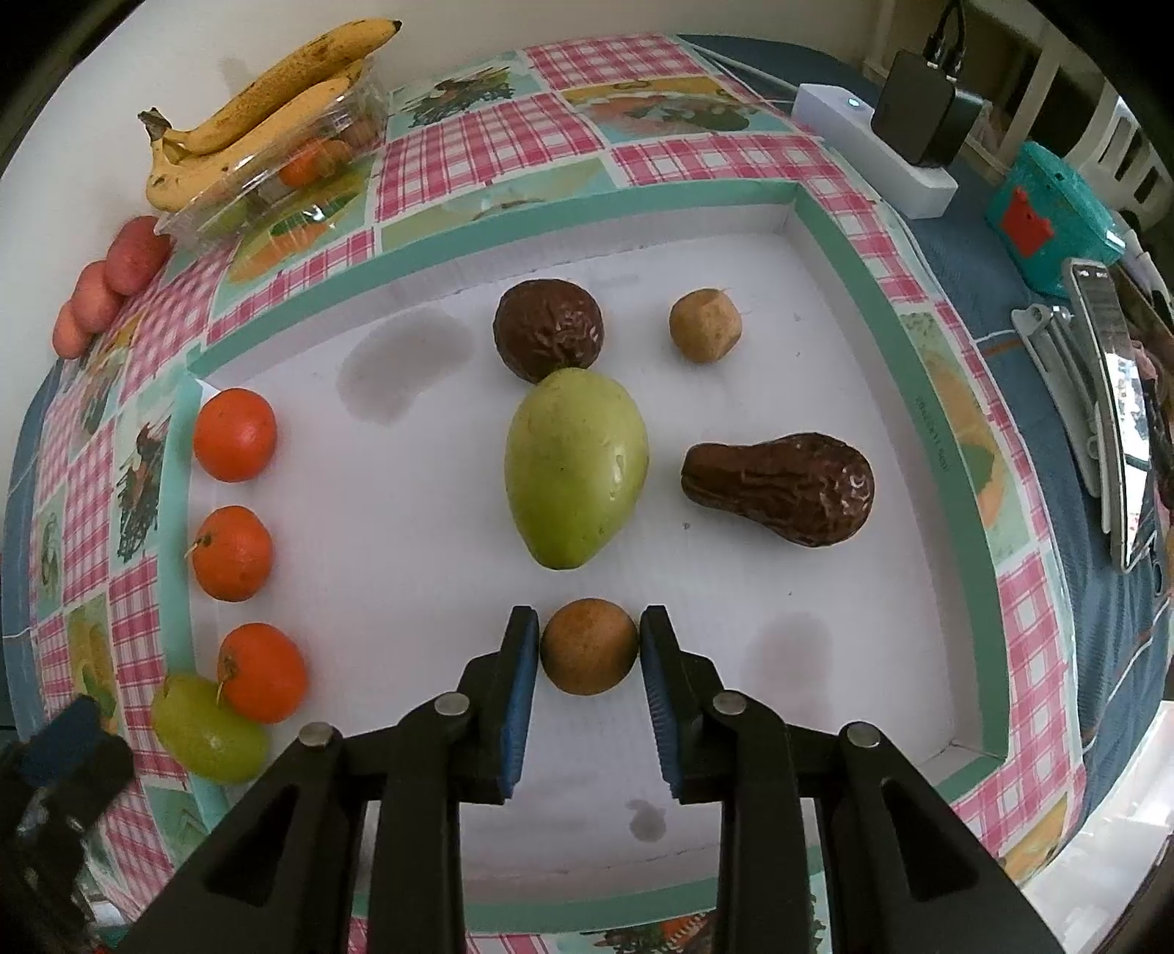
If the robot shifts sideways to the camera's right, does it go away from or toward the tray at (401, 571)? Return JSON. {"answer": "away from"}
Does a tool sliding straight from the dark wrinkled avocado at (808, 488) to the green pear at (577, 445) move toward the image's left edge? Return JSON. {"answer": "yes"}
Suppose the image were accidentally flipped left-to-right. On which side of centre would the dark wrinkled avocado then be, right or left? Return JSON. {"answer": "left"}
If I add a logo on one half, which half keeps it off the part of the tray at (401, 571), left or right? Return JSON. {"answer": "right"}
